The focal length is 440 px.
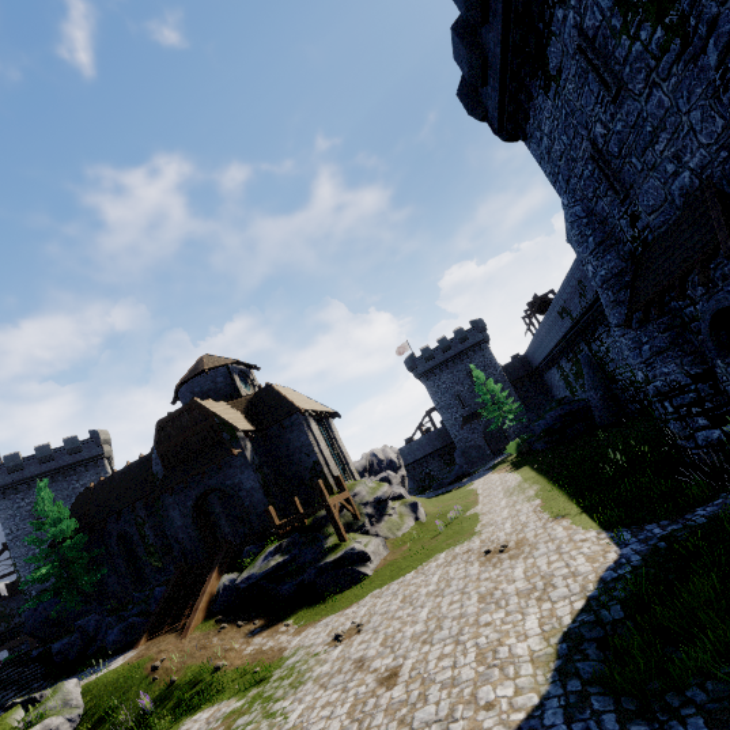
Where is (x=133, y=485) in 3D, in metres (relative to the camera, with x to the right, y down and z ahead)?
(-16.39, 8.75, 31.03)

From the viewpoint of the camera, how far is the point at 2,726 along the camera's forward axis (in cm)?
1336

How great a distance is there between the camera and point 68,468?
153 feet

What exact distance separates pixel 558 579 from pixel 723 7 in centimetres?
1101

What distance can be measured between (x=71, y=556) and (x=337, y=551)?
20.3 meters

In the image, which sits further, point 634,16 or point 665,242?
point 665,242

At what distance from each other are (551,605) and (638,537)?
125 inches

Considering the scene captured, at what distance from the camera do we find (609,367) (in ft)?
100.0

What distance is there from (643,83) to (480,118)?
9.42 m

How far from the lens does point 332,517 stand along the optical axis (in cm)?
2082

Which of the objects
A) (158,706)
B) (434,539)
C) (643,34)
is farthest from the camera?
(434,539)

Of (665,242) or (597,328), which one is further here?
(597,328)

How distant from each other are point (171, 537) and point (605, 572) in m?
28.2

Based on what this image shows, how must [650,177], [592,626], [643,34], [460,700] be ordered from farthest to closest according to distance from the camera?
1. [650,177]
2. [643,34]
3. [592,626]
4. [460,700]

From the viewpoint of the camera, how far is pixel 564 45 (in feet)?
39.1

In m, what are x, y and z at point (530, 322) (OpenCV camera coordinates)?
(17.71, -4.28, 46.04)

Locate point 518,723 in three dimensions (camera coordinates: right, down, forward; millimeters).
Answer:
(2111, 4935, 5585)

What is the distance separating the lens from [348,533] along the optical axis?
22824mm

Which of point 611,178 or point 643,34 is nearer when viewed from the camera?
point 643,34

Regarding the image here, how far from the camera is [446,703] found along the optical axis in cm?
675

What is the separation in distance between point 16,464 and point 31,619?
77.1ft

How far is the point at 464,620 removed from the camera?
9.57 m

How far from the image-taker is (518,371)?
57927mm
